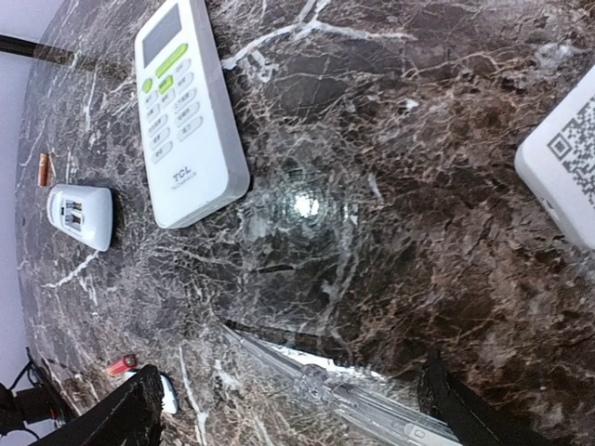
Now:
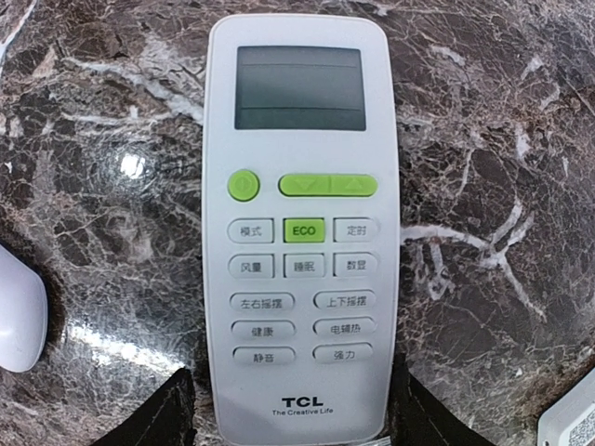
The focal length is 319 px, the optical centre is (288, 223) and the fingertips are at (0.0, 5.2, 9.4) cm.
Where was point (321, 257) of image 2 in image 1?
[171, 90]
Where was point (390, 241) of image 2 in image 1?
[196, 62]
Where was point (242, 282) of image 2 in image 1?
[149, 123]
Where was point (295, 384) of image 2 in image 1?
[175, 163]
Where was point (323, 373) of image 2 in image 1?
[181, 149]
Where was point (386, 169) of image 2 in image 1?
[190, 36]
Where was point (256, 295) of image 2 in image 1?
[152, 123]
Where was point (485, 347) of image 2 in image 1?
[336, 93]
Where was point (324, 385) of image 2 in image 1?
[187, 155]
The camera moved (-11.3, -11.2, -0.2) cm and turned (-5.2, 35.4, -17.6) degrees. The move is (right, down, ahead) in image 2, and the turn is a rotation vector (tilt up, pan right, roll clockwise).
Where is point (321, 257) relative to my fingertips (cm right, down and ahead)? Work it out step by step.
Match in image 1: (171, 90)
Lens distortion: significant, but it mostly cancels in the depth
Corrected for the turn = (171, 90) rotated by (5.2, -35.4, 17.6) degrees = (-88, -129)
Shift in x = -88 - 321 = -409 px
Pixels from centre = -88 - 288 = -376 px
Depth = (focal length · move right - pixels from centre · move ahead) / shift = (319 · (-11.3) - (-376) · (-0.2)) / (-409) = (-3604.7 - 75.2) / (-409) = -3679.9 / (-409) = 9.0 cm
Right of the camera = (x - centre x) · depth / focal length = (321 - 288) · 9.0 / 319 = 0.9 cm
Down from the camera = (y - centre y) · depth / focal length = (257 - 223) · 9.0 / 319 = 1.0 cm
From the fingertips = (right, down, depth) - fingertips = (0.9, 1.0, 9.0) - (0.0, 5.2, 9.4) = (0.9, -4.2, -0.4) cm
If I closed now, would that point be between the fingertips? no
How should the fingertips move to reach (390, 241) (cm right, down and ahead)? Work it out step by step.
Match in image 1: (196, 62)
Lens distortion: significant, but it mostly cancels in the depth
Corrected for the turn = (196, 62) rotated by (5.2, -35.4, 17.6) degrees = (-18, -135)
Shift in x = -18 - 390 = -408 px
Pixels from centre = -18 - 288 = -306 px
Depth = (focal length · move right - pixels from centre · move ahead) / shift = (319 · (-11.3) - (-306) · (-0.2)) / (-408) = (-3604.7 - 61.2) / (-408) = -3665.9 / (-408) = 9.0 cm
Right of the camera = (x - centre x) · depth / focal length = (390 - 288) · 9.0 / 319 = 2.9 cm
Down from the camera = (y - centre y) · depth / focal length = (241 - 223) · 9.0 / 319 = 0.5 cm
From the fingertips = (right, down, depth) - fingertips = (2.9, 0.5, 9.0) - (0.0, 5.2, 9.4) = (2.9, -4.7, -0.4) cm
If I closed now, would that point be between the fingertips? no
